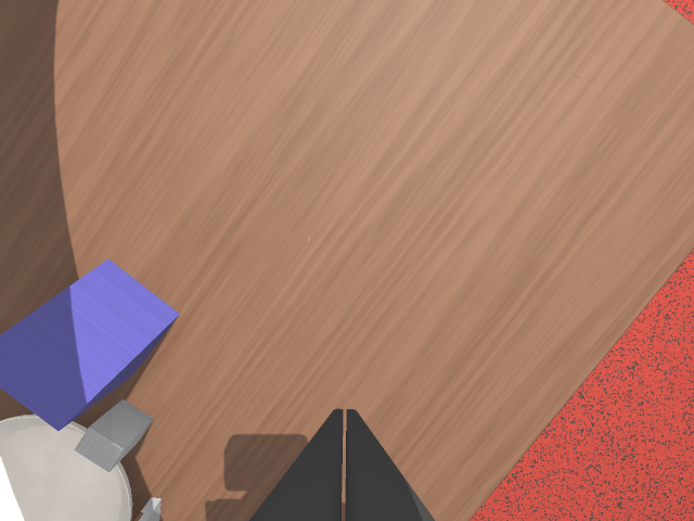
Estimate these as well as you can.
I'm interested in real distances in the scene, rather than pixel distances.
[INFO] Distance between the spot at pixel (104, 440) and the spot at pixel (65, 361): 6.9 centimetres
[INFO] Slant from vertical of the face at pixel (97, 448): 90°
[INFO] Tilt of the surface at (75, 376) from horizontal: 58°
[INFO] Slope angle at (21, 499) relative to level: 0°
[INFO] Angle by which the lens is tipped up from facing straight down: 7°
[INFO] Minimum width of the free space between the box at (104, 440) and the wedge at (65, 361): 2.2 centimetres
